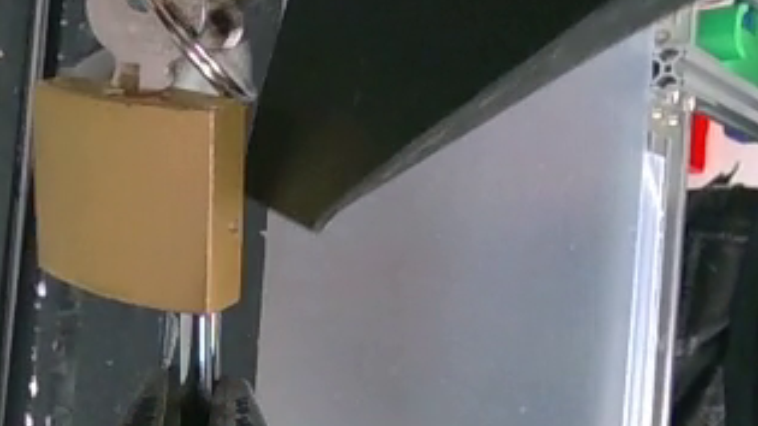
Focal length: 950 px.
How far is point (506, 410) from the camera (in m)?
0.588
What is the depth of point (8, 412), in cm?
36.3
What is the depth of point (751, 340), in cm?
87.1
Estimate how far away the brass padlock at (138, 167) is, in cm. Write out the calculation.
Real size ≈ 2.6 cm
Edges: (131, 302), (142, 93)
Apparent size = √((142 − 131)² + (302 − 93)²) = 209 px
Distance = focal length × real size / apparent size = 950 × 2.6 / 209 = 11.8 cm
